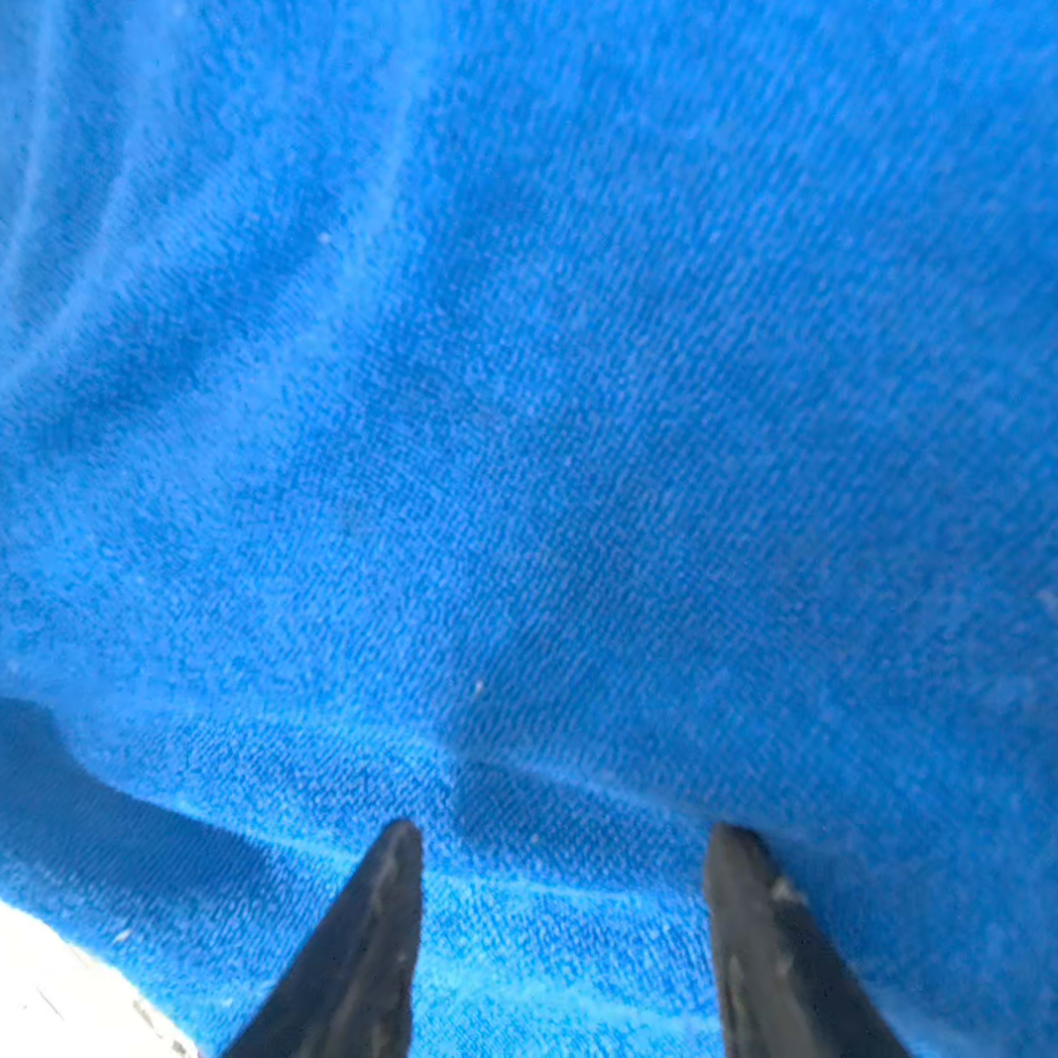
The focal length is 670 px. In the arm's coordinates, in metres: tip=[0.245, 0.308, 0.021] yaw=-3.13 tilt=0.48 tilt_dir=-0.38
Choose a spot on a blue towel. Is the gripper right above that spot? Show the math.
Blue towel: at (571, 366)
Going straight down, the gripper lands at: (561, 828)
Offset right in the picture ≈ 0.000 m
Offset up in the picture ≈ 0.062 m
Picture right, in the arm's axes = (cos(yaw), sin(yaw)) = (cos(-3.13), sin(-3.13)) = (-1.000, -0.012)
Picture up, in the arm's axes = (-sin(yaw), cos(yaw)) = (0.012, -1.000)
Move = offset right × picture right + offset up × picture up = 0.000 × (-1.000, -0.012) + 0.062 × (0.012, -1.000) = (0.001, -0.062) m
New position = tip + move = (0.245, 0.308) + (0.001, -0.062) = (0.246, 0.246) m
Length of the move = √(0.001² + (-0.062)²) = 0.062 m
Lined up (within 0.02 m)? 0.062 ≥ 0.02, so no
